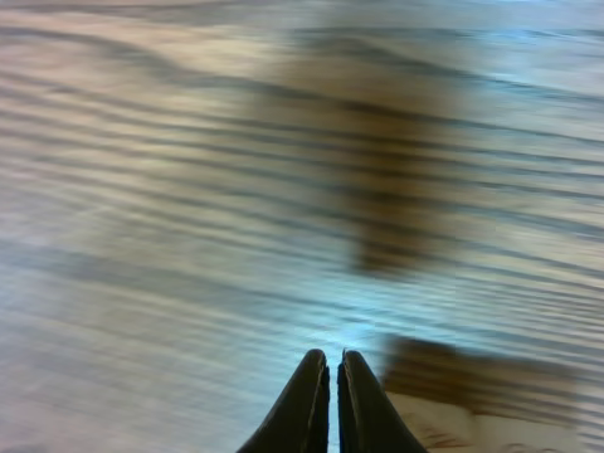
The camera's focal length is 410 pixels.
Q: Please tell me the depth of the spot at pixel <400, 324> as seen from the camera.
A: 4.6 in
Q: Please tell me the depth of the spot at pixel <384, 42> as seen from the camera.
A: 3.8 in
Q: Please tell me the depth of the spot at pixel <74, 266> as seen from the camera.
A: 5.6 in
